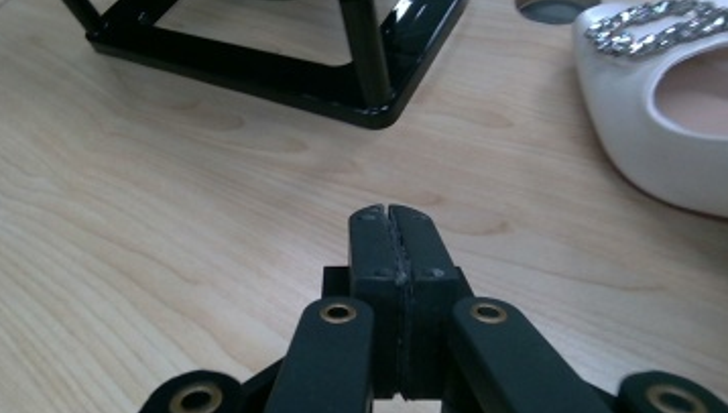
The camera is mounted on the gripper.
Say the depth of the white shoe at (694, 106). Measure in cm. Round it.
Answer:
21 centimetres, roughly.
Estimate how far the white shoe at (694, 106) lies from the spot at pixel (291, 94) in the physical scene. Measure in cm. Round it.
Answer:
Best guess: 20 centimetres.
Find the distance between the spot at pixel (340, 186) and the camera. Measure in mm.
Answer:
Estimated at 235 millimetres.
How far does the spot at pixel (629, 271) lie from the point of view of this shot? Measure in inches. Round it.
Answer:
It's about 7 inches away.
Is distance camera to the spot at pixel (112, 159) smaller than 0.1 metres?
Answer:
nope
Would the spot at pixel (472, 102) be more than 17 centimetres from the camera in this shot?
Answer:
yep
